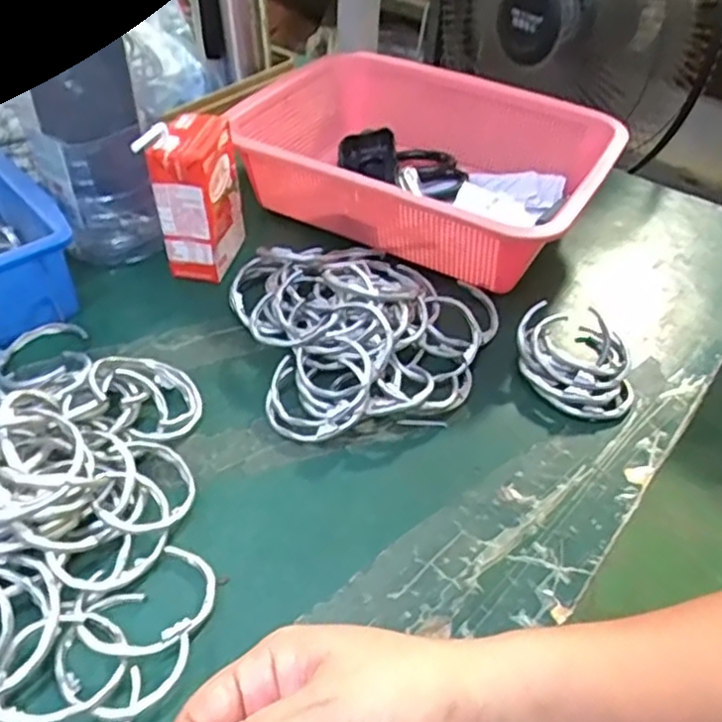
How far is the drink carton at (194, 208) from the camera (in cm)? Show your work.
Endpoints: (169, 121), (221, 281)
Real size ~ 12.9 cm
Size in the image = sqrt((221 - 169)**2 + (281 - 121)**2) = 168 px
Focal length ~ 680 px
Depth = focal length * real size / size in the image = 680 * 12.9 / 168 = 52.2 cm
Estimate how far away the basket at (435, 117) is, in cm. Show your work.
Endpoints: (236, 104), (571, 226)
Real size ~ 31.2 cm
Size in the image = sqrt((571 - 236)**2 + (226 - 104)**2) = 357 px
Depth = focal length * real size / size in the image = 680 * 31.2 / 357 = 59.4 cm
